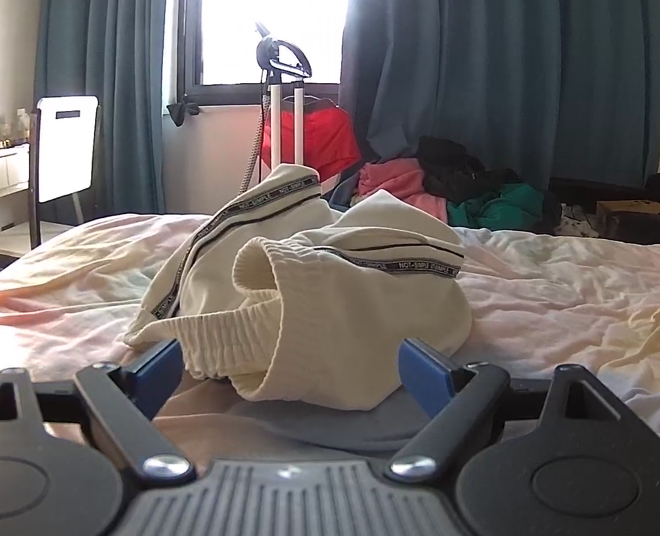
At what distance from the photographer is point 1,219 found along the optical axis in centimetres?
151.7

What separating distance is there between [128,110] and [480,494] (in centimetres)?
200.0

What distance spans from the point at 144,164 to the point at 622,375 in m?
1.884

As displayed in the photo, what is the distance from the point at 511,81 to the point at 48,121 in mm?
1772

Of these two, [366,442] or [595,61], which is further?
[595,61]

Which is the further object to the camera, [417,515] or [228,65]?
[228,65]

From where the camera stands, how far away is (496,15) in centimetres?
146.6

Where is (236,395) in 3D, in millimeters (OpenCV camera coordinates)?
(-78, 109, 343)

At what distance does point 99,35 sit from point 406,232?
1947mm

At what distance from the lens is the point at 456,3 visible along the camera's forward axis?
1459 mm

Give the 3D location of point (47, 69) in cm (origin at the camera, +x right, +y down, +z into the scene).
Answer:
(-139.8, -98.9, 160.3)

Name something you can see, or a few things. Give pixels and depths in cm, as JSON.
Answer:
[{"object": "waistband", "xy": [262, 347], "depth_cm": 32.0}]

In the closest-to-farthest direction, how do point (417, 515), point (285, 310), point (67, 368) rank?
point (417, 515) → point (285, 310) → point (67, 368)

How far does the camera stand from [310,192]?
50.1cm

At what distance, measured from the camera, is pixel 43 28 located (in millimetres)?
1519

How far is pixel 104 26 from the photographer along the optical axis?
5.110 ft

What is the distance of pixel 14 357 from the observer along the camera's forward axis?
33.2cm

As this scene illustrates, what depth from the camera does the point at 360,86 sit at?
1.585 metres
